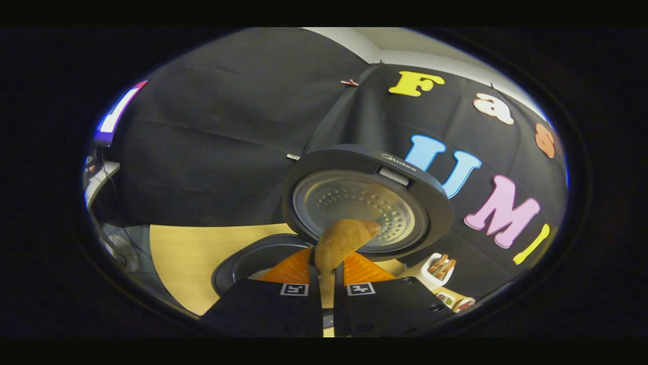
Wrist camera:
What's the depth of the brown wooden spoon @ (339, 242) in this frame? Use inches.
4.1 inches
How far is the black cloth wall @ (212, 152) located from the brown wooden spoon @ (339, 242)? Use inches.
35.7 inches
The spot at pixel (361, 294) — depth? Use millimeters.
62 millimeters
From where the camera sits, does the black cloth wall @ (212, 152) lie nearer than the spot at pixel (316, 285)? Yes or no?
No
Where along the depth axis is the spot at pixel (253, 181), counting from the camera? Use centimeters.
82.9 centimeters
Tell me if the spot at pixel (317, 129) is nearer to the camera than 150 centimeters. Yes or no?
Yes
